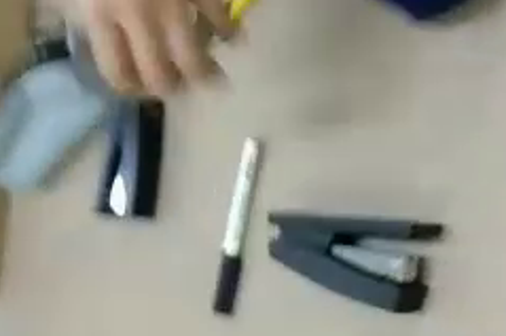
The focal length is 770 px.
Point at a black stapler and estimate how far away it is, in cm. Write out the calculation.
Position in the image: (339, 252)
Opposite edges: (351, 296), (357, 218)
Size in pixels = √((357 − 351)² + (296 − 218)²) = 78 px
Physical size ≈ 4.9 cm
Depth = focal length × physical size ÷ size in pixels = 770 × 4.9 ÷ 78 = 48.4 cm
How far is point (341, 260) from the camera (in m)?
0.48
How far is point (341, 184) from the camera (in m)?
0.52
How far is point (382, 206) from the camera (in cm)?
48.8
